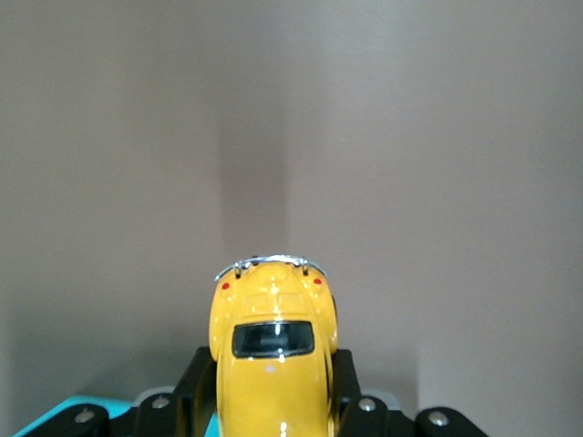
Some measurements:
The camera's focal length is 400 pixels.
A string stretched from the surface at [335, 270] to the surface at [206, 130] would measure 148 mm.
Straight-line distance, the surface at [209, 41] to the surface at [325, 225]: 164 mm.
From where the picture was taken, the surface at [206, 130] is about 307 mm away.
